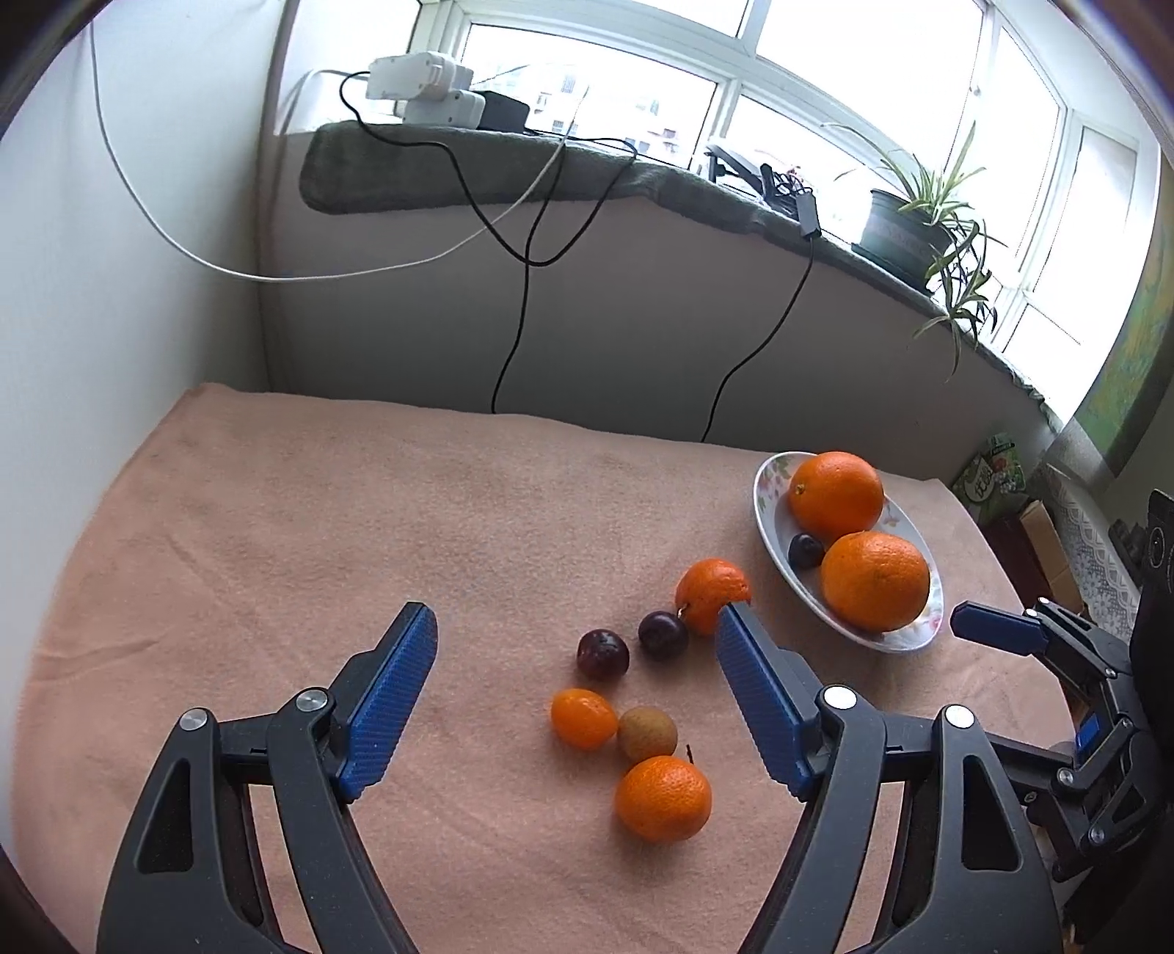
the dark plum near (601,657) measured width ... 0.9 inches.
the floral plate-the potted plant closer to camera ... The floral plate.
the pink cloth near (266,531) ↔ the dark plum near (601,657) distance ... 7.2 inches.
